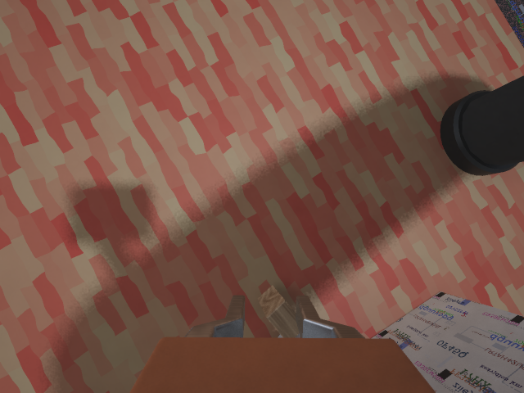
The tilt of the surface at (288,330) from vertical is 90°.
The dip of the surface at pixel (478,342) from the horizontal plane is 90°.
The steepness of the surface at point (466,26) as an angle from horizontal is 0°.
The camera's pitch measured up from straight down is 10°.
